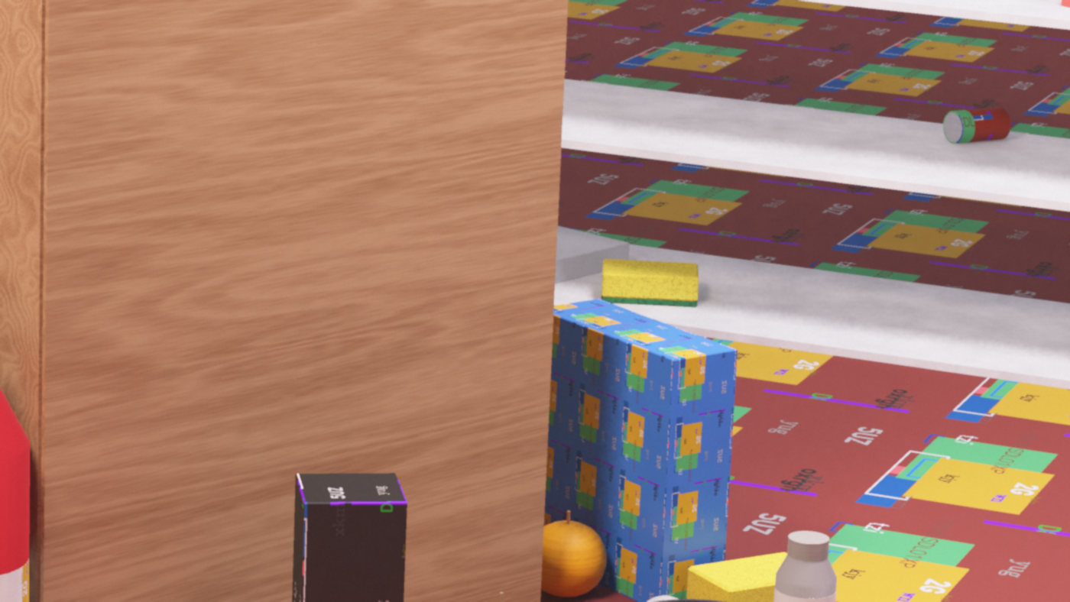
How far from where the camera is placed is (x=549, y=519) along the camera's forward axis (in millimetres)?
2823

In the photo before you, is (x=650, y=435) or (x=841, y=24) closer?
(x=650, y=435)

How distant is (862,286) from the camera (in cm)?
370.4

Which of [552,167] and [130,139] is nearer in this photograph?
[130,139]

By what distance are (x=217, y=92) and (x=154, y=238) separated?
0.345ft

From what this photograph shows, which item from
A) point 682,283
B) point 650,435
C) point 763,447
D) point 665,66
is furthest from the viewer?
point 665,66

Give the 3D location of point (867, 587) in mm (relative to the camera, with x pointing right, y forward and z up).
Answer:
(261, 2802, -225)

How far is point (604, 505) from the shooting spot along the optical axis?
9.064 ft

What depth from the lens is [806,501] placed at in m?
3.009

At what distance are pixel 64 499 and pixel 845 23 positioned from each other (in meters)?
3.093

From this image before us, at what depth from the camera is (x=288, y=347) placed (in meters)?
2.443

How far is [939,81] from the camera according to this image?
15.949 ft

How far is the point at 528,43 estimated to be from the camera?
100.58 inches

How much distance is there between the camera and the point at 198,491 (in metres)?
2.410

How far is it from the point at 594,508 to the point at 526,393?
177 mm

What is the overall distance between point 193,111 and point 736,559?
638mm

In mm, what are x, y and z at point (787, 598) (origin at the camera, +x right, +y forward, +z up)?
(184, 2599, -217)

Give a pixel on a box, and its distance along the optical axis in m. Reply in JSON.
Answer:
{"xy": [640, 443], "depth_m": 2.716}
